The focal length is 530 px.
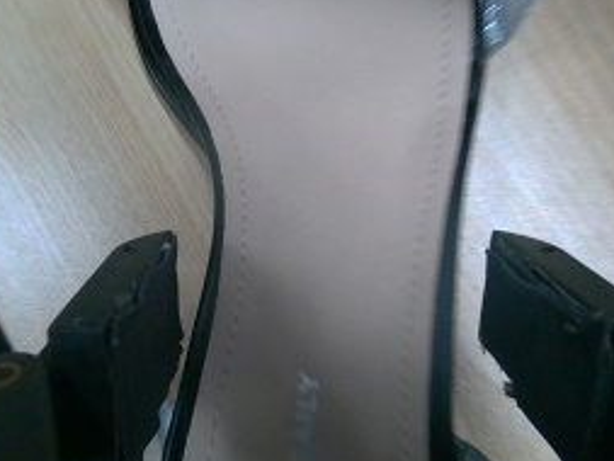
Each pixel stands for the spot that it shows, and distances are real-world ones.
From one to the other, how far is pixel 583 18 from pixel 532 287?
8.8 cm

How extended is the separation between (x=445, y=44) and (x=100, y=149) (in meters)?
0.089

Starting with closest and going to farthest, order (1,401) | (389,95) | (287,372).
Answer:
(1,401) < (287,372) < (389,95)

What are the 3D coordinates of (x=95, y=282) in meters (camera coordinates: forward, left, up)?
(0.077, 0.031, -0.008)

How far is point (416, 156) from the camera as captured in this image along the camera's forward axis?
0.112m

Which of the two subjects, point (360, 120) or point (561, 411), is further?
point (360, 120)

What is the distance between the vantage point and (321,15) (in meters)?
0.119

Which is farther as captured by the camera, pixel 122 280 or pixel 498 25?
pixel 498 25

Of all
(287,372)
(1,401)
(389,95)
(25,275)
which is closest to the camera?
(1,401)

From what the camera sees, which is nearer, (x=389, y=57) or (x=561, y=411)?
(x=561, y=411)

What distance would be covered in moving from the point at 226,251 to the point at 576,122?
3.67 inches

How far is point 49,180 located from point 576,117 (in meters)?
0.136

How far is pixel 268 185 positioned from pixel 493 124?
0.063 m

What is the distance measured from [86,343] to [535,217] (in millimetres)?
111

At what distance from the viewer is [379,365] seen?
3.82 inches

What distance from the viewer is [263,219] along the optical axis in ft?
0.349

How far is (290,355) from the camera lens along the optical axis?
0.317ft

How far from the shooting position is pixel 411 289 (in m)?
0.102

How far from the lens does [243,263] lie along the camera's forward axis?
0.336 ft

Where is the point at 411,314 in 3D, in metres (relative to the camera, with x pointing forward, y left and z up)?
(0.100, -0.020, -0.016)

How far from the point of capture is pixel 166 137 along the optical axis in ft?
0.447

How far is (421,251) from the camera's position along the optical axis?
0.104 meters

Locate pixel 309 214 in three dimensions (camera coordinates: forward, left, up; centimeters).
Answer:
(10.7, 0.0, 0.3)
